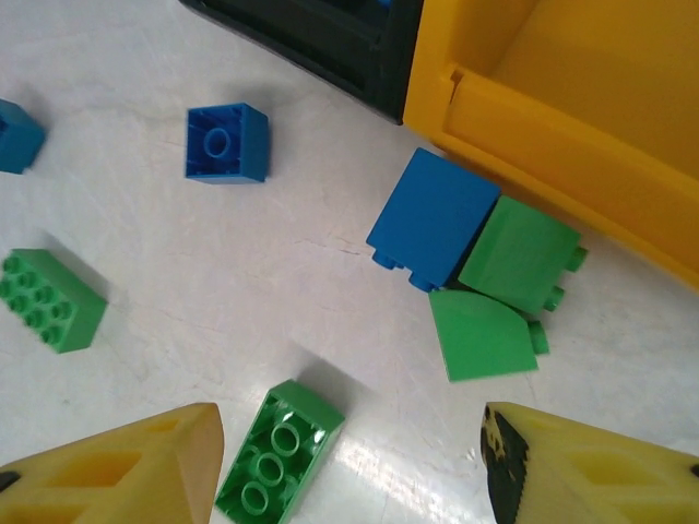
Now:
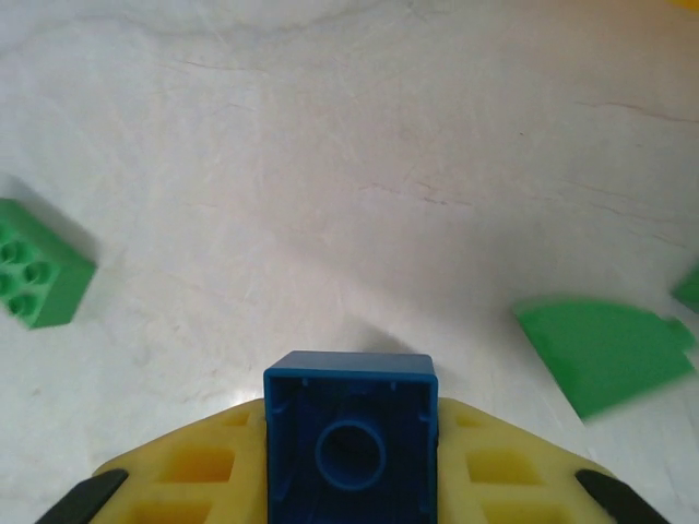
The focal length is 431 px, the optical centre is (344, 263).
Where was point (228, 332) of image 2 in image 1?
[204, 354]
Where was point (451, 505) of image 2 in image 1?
on the gripper
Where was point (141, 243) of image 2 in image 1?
[139, 285]
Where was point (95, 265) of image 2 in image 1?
[106, 302]
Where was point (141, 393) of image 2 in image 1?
[142, 402]
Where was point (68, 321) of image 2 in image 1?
[87, 346]
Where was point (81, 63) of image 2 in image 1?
[91, 142]
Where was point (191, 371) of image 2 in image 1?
[178, 385]
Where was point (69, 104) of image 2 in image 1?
[84, 174]
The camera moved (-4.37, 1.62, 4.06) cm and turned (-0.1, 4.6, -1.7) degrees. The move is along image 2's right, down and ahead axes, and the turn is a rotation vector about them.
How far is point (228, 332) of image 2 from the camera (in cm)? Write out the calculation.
Same point in image 1: (204, 354)
Lens distortion: small
Corrected for the turn = (204, 354) rotated by (0.1, -4.6, 1.7) degrees = (162, 351)
Shift in x = 162 - 228 = -66 px
Pixels from centre = 162 - 344 = -182 px
Depth = (focal length * move right - pixels from centre * move ahead) / shift = (431 * (-4.37) - (-182) * 4.06) / (-66) = (-1883.47 - (-738.92)) / (-66) = -1144.55 / (-66) = 17.3 cm
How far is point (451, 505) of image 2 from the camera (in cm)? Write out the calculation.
Same point in image 1: it moves with the camera, so can't triangulate
Estimated depth: about 6.2 cm
